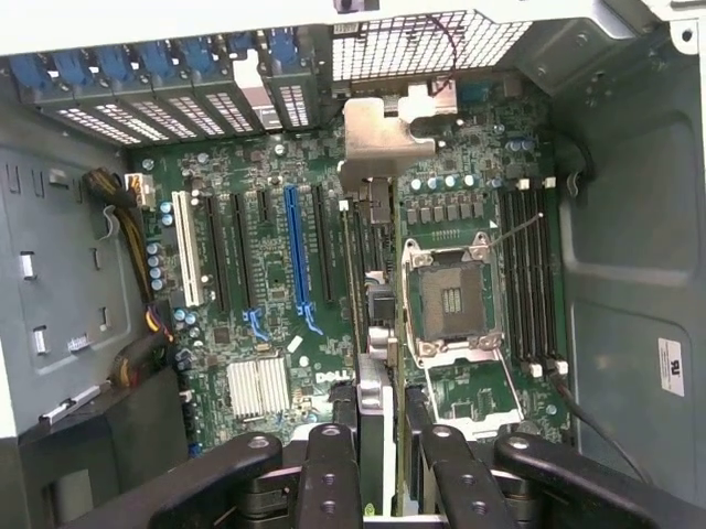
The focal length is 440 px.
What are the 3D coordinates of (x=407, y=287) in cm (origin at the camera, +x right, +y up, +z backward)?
(4.3, -1.3, -33.8)

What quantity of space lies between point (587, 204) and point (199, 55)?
0.888 ft

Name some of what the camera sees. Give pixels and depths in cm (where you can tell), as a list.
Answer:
- processor socket [452,300]: 34.1 cm
- gpu [374,331]

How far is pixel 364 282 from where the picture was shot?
0.34 m

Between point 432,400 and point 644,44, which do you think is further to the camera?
point 432,400

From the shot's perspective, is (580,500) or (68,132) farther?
(68,132)

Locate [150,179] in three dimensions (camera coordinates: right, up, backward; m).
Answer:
(-0.151, 0.068, -0.324)

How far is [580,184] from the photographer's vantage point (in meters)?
0.32

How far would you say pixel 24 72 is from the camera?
0.21m

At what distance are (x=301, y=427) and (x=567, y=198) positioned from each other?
0.27 m

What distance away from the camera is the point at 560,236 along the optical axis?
1.131ft

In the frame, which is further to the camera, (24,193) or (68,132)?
(68,132)

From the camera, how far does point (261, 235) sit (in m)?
0.33

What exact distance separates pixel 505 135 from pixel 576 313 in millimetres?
149

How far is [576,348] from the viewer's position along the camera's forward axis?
340 mm

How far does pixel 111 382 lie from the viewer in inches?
10.68

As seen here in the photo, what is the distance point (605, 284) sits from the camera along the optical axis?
297 millimetres

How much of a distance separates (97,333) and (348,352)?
0.17 metres
